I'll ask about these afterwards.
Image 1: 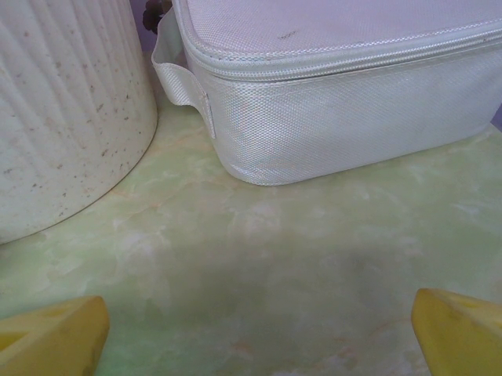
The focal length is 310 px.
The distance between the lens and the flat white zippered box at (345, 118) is 7 inches.
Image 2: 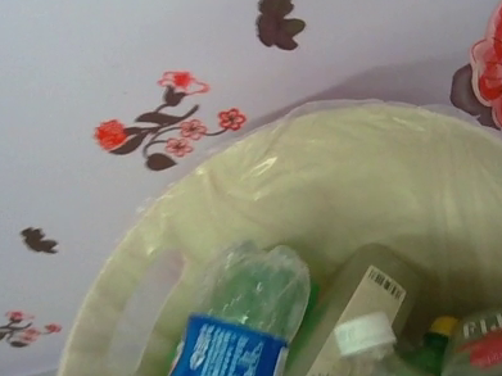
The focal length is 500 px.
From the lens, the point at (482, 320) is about 11 inches away.
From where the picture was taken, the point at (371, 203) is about 13 inches away.
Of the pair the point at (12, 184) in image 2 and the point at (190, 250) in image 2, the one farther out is the point at (12, 184) in image 2.
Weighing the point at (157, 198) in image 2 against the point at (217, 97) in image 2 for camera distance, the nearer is the point at (157, 198) in image 2.
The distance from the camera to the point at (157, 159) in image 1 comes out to 9 inches.
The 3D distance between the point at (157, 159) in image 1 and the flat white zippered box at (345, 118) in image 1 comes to 6 inches.
